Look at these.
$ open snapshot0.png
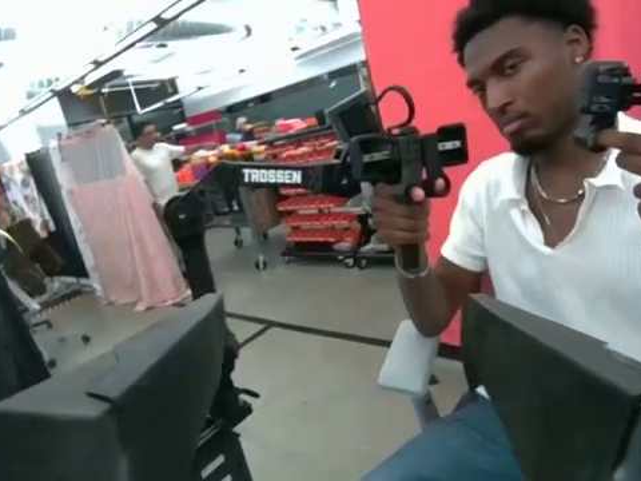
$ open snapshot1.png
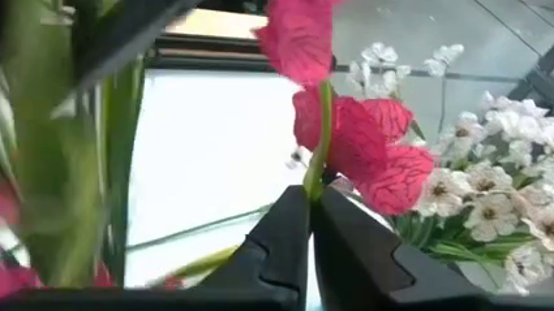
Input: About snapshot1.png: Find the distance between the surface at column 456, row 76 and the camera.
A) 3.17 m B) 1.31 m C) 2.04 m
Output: A
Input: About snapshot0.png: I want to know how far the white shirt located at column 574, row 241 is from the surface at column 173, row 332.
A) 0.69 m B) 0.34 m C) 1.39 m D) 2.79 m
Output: A
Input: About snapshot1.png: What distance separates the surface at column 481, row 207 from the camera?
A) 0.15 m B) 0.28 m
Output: B
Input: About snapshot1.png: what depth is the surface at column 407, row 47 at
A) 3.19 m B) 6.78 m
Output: A
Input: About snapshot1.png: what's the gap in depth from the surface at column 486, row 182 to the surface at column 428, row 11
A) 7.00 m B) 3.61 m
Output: B
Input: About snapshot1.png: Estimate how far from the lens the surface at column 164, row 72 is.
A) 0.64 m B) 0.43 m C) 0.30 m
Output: A
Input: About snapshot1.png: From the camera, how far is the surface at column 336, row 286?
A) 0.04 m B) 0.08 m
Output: B
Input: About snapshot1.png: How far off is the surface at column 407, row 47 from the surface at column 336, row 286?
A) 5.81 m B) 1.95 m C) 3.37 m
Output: C
